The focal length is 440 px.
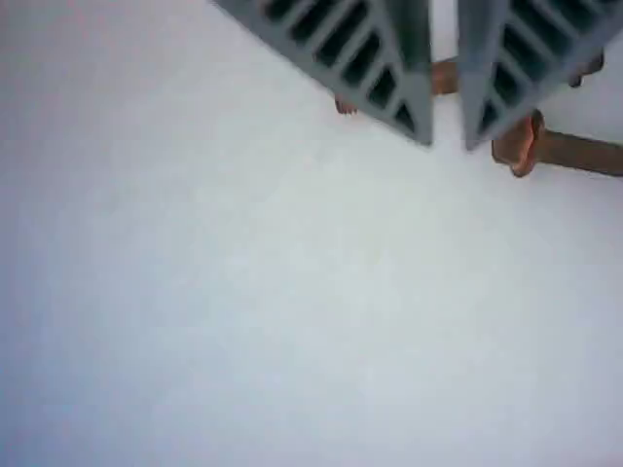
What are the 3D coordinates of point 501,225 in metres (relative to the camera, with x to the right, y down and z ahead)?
(0.125, -0.006, 0.289)

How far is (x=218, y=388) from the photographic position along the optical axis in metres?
0.277

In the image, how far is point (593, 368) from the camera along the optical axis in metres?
0.247

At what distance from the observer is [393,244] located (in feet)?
0.971

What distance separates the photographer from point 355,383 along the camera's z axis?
264 millimetres

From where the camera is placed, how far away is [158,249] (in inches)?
12.85

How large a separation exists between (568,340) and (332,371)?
0.452 ft

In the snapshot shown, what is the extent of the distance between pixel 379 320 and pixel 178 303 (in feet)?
0.454

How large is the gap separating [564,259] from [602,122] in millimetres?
107

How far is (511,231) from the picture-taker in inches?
11.26

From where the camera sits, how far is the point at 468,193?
0.302 metres

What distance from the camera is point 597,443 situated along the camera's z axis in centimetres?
23.2

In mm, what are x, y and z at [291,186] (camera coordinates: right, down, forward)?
(-15, -36, 329)

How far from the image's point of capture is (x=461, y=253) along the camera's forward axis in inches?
11.24

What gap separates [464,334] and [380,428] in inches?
2.94

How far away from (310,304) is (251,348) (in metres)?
0.047

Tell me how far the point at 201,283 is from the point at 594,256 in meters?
0.254

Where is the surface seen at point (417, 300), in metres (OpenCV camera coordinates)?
(0.067, 0.042, 0.278)
